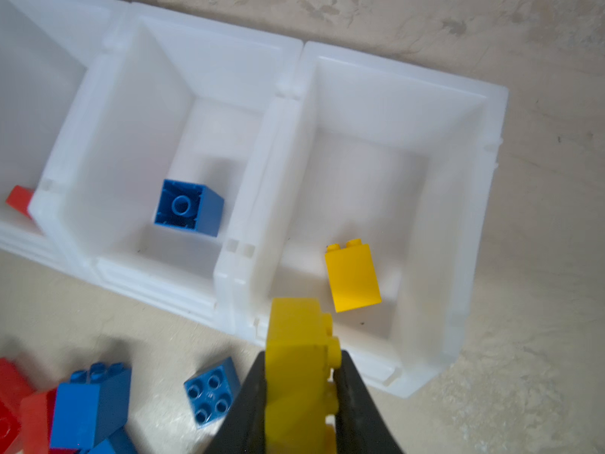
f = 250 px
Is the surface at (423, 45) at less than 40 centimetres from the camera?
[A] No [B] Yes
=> B
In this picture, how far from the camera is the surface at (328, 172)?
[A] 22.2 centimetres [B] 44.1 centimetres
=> A
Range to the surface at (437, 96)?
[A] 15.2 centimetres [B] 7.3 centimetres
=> A
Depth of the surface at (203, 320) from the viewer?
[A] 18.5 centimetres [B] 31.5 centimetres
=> A
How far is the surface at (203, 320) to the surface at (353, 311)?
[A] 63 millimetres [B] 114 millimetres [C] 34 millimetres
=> B
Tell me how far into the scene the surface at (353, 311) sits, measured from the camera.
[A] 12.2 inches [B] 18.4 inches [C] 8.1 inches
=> C
